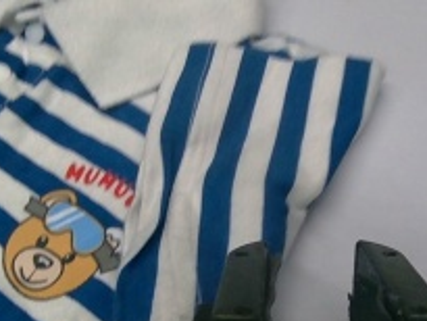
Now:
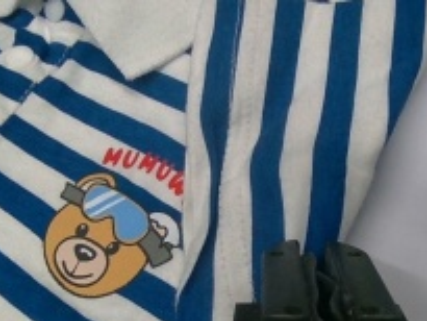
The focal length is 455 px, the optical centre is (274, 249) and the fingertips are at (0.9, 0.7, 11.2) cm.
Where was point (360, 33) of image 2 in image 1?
[311, 89]
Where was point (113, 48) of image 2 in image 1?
[89, 78]
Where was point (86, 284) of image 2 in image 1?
[39, 288]
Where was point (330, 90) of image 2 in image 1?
[281, 136]
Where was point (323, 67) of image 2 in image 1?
[277, 115]
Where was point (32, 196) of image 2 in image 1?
out of view
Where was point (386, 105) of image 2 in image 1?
[328, 156]
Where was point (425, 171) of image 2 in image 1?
[357, 217]
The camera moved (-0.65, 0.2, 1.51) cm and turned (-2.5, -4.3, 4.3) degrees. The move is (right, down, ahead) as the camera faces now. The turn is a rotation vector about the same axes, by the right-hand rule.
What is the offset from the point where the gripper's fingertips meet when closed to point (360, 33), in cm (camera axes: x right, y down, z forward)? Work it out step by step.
Match in image 1: (311, 89)
Lens distortion: small
Corrected for the turn = (311, 89) rotated by (2.5, 4.3, -4.3) degrees = (333, 61)
Disparity in y = 61 - 33 = 28 px
Pixels from centre = 61 - 249 = -188 px
Depth = (focal length * move down - pixels from centre * move ahead) / disparity = (455 * 0.2 - (-188) * 1.51) / 28 = (91 - (-283.88)) / 28 = 374.88 / 28 = 13.4 cm
Right of the camera = (x - centre x) * depth / focal length = (360 - 274) * 13.4 / 455 = 2.5 cm
Down from the camera = (y - centre y) * depth / focal length = (33 - 249) * 13.4 / 455 = -6.4 cm
From the fingertips = (right, down, depth) - fingertips = (2.5, -6.4, 13.4) - (0.9, 0.7, 11.2) = (1.6, -7.1, 2.2) cm
Between the fingers? no
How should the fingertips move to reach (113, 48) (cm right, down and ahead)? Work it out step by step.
Match in image 1: (89, 78)
Lens distortion: small
Corrected for the turn = (89, 78) rotated by (2.5, 4.3, -4.3) degrees = (112, 73)
Disparity in y = 73 - 48 = 25 px
Pixels from centre = 73 - 249 = -176 px
Depth = (focal length * move down - pixels from centre * move ahead) / disparity = (455 * 0.2 - (-176) * 1.51) / 25 = (91 - (-265.76)) / 25 = 356.76 / 25 = 14.3 cm
Right of the camera = (x - centre x) * depth / focal length = (113 - 274) * 14.3 / 455 = -5.1 cm
Down from the camera = (y - centre y) * depth / focal length = (48 - 249) * 14.3 / 455 = -6.3 cm
From the fingertips = (right, down, depth) - fingertips = (-5.1, -6.3, 14.3) - (0.9, 0.7, 11.2) = (-6.0, -7.0, 3.1) cm
Between the fingers? no
